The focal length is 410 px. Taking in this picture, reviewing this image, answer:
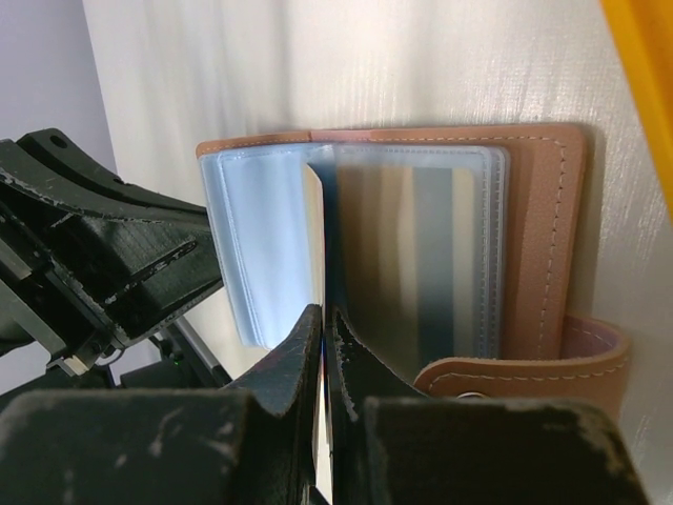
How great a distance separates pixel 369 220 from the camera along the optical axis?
129 mm

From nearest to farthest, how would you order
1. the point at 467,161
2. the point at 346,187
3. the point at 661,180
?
the point at 661,180 → the point at 467,161 → the point at 346,187

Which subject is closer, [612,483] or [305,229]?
[612,483]

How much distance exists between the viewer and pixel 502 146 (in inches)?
3.58

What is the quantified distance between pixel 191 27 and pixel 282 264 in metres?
0.158

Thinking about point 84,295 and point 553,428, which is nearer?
point 553,428

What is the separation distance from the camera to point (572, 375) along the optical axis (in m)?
0.081

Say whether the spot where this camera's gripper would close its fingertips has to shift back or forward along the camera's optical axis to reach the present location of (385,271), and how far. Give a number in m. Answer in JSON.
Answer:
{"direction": "back", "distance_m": 0.019}

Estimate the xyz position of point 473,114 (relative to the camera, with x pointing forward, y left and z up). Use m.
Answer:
(0.101, -0.034, 0.035)

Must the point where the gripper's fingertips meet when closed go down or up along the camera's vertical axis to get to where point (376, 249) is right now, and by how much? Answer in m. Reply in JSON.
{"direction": "up", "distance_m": 0.022}

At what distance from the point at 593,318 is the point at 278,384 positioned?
0.068 metres

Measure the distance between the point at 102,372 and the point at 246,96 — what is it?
0.995 ft

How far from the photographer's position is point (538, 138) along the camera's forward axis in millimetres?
86

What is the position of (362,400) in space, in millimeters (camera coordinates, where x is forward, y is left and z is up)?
(70, -4, -25)

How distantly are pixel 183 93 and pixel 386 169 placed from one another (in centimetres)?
20.6

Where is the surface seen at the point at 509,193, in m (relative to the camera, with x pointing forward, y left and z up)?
(0.091, -0.039, 0.014)

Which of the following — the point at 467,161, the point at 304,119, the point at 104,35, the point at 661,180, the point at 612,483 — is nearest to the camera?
the point at 612,483

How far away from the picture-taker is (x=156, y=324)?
19.1 cm

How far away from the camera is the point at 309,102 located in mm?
156

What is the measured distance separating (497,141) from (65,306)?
184 mm

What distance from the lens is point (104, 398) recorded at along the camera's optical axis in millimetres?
34

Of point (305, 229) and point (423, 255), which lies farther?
point (305, 229)

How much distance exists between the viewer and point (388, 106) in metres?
0.123

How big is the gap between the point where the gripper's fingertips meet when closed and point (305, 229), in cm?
3.5

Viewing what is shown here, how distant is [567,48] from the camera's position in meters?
0.080

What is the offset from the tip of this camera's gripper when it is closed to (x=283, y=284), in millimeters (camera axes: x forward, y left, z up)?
(28, 19, 8)
